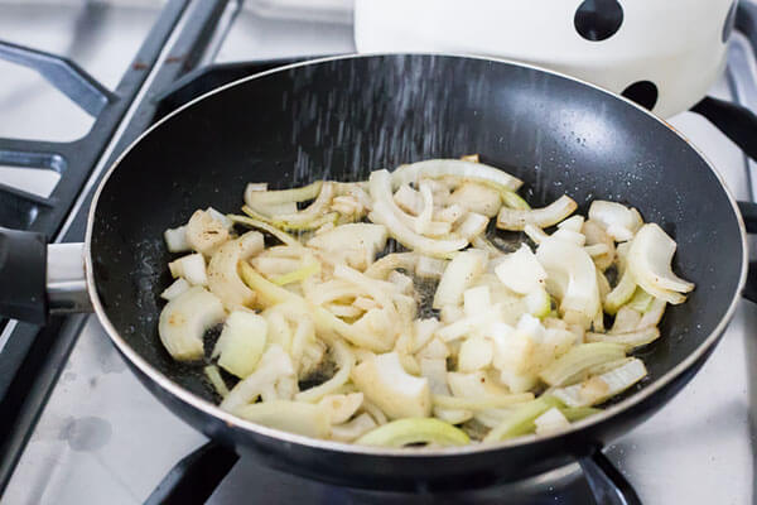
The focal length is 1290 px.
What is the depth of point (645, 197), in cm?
63.9
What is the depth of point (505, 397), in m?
0.553
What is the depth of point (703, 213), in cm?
60.7
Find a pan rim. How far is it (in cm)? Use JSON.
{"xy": [403, 452], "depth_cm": 47.8}
